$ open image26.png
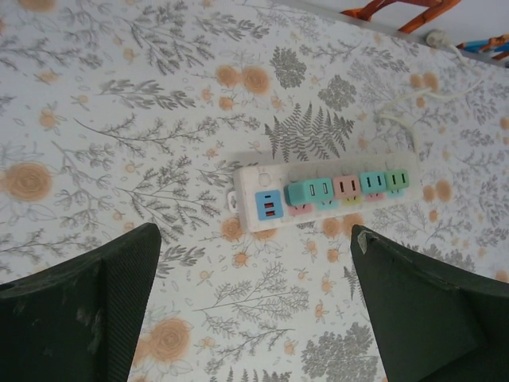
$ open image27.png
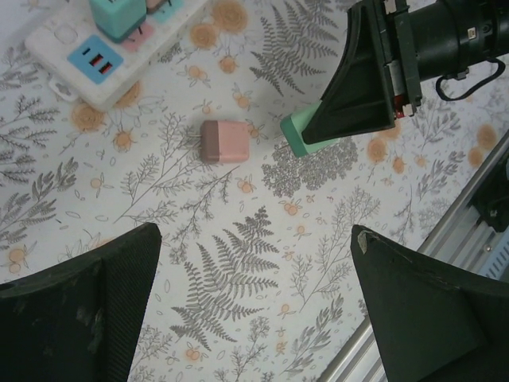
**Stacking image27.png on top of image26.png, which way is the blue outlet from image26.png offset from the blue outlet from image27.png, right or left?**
right

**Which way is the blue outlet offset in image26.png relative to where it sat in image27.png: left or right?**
right

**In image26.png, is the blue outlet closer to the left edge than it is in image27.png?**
no

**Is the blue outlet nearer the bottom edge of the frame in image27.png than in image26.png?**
no

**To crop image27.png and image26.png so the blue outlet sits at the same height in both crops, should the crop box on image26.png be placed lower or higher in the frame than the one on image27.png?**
lower

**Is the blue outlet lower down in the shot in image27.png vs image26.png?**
no

